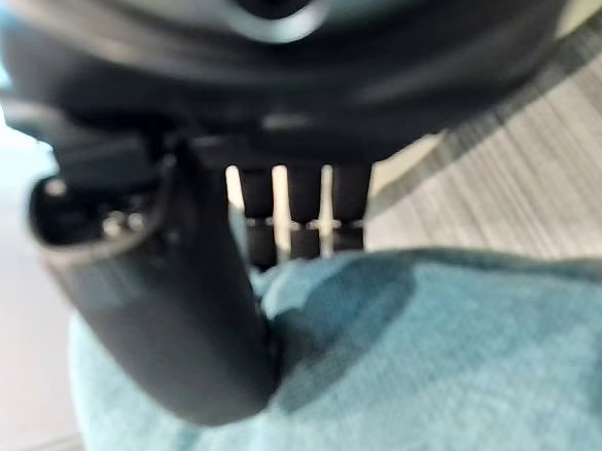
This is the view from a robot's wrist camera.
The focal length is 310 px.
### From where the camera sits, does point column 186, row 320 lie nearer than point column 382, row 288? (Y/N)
Y

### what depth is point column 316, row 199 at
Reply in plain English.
The depth of point column 316, row 199 is 0.142 metres.

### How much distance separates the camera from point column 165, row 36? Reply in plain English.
Point column 165, row 36 sits 0.044 metres from the camera.

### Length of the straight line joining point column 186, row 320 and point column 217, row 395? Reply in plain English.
Measured point to point, point column 186, row 320 and point column 217, row 395 are 0.027 metres apart.

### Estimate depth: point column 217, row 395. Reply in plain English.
The distance between the lens and point column 217, row 395 is 0.078 metres.

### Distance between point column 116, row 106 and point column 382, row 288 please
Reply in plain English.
A string stretched from point column 116, row 106 to point column 382, row 288 would measure 0.075 metres.

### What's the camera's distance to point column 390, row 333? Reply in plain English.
The distance from the camera to point column 390, row 333 is 0.082 metres.

